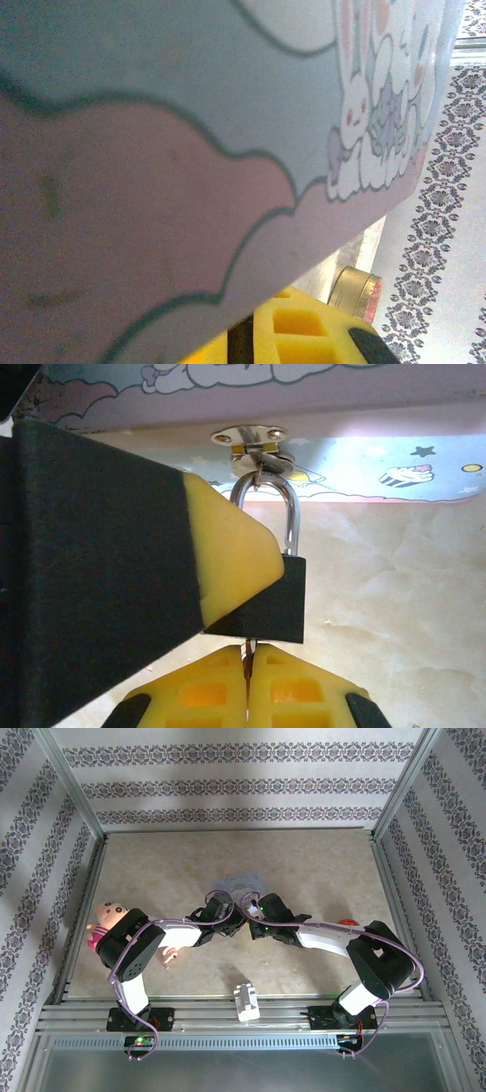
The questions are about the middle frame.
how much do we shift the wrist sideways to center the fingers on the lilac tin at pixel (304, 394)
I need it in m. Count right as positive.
+0.015

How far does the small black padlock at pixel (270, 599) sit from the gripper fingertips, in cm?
2.2

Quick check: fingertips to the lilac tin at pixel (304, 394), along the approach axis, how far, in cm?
1.6

